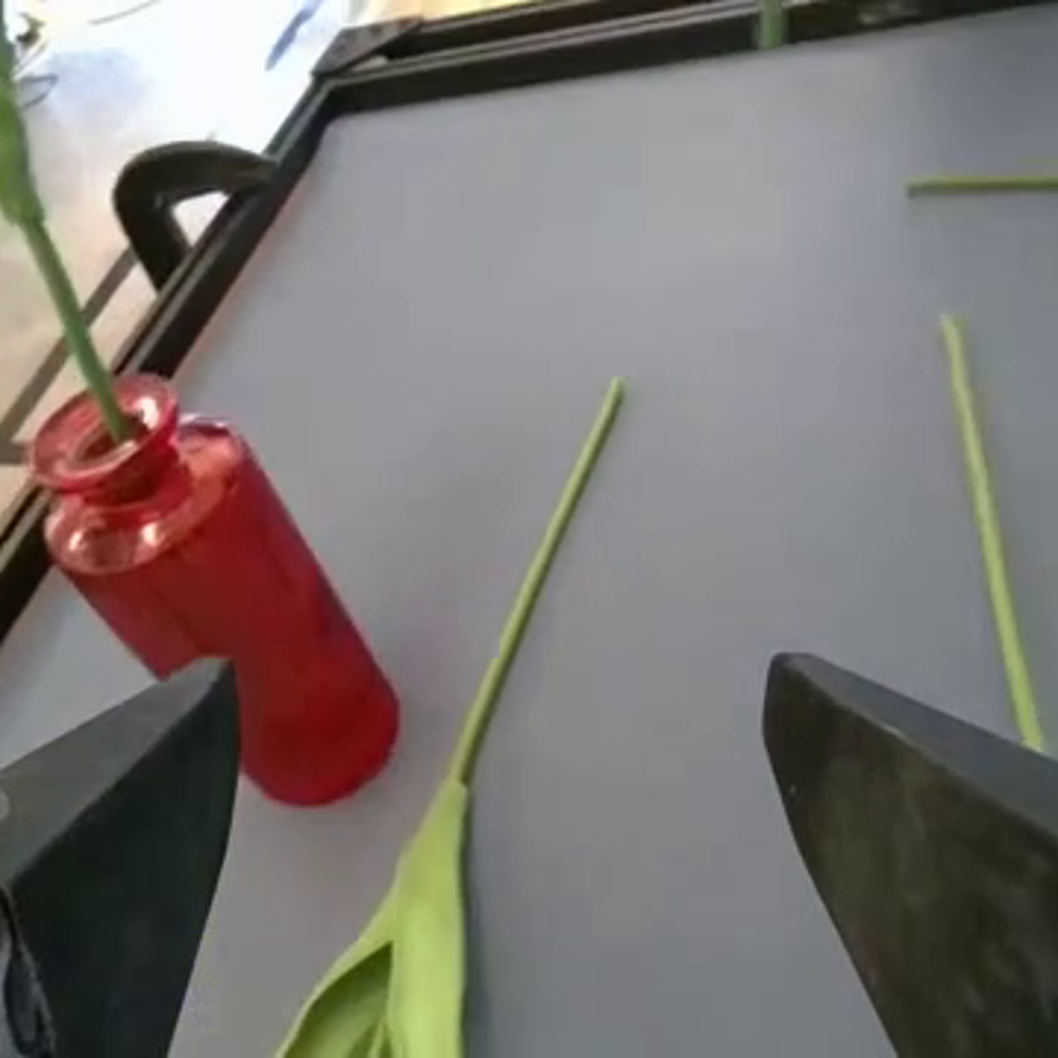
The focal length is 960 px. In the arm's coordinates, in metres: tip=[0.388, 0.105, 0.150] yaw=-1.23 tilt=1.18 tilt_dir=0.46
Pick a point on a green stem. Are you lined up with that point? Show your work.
Green stem: at (95, 365)
Going straight down, the gripper lands: below the image
Offset right in the image: about -0.081 m
Offset up in the image: about 0.105 m
Image right, in the arm's axes = (cos(yaw), sin(yaw)) = (cos(-1.23), sin(-1.23)) = (0.334, -0.942)
Image up, in the arm's axes = (-sin(yaw), cos(yaw)) = (0.942, 0.334)
Move = offset right * image right + offset up * image up = -0.081 * (0.334, -0.942) + 0.105 * (0.942, 0.334) = (0.072, 0.111) m
New position = tip + move = (0.388, 0.105) + (0.072, 0.111) = (0.460, 0.216) m
Distance to move = sqrt(0.072^2 + 0.111^2) = 0.132 m
Lined up (within 0.02 m)? 0.132 >= 0.02, so no
